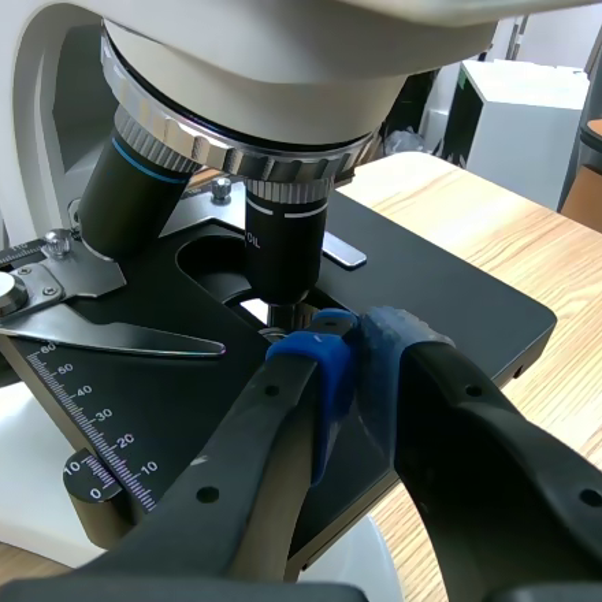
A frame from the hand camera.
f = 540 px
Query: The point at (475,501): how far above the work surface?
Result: Approx. 21.5 cm
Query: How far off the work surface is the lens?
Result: Approx. 28.8 cm
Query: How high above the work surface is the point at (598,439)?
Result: Approx. 0.0 cm
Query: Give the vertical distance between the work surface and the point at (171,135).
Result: Approx. 24.4 cm
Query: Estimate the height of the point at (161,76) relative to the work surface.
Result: Approx. 25.5 cm
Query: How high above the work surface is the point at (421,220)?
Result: Approx. 0.0 cm
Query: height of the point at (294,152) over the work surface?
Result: Approx. 24.2 cm
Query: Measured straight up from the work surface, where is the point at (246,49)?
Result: Approx. 26.5 cm
